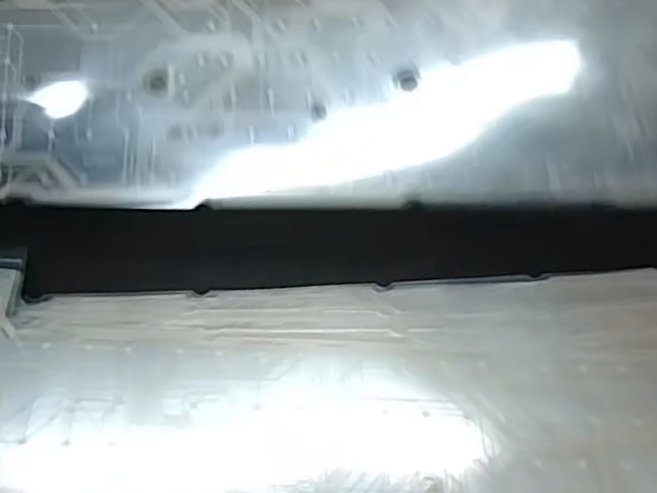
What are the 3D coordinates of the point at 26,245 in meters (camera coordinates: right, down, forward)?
(-0.165, -0.001, 0.341)

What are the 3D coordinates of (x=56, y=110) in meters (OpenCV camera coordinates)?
(-0.136, -0.068, 0.308)

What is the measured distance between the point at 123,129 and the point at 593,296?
0.263m

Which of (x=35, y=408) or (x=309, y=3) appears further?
(x=309, y=3)

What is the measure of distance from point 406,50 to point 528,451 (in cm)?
19.5

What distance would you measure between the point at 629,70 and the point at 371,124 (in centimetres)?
12.7

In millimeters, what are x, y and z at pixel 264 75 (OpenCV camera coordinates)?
(-33, -86, 314)

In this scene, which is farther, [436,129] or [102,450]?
[436,129]

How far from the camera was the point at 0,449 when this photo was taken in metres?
0.272

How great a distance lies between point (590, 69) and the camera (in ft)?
1.026

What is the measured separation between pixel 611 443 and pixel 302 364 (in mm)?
142

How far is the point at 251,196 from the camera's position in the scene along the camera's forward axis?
30.4 centimetres

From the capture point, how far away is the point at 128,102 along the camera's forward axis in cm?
30.9

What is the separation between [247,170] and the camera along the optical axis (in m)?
0.306

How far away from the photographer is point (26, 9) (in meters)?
0.311

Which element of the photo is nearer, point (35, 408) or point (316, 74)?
point (35, 408)

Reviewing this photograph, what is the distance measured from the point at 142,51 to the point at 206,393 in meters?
0.170

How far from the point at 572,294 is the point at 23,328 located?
282 mm

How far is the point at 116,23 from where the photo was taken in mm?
314

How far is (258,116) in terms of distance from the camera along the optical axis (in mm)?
310

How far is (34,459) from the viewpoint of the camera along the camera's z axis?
27.3 cm
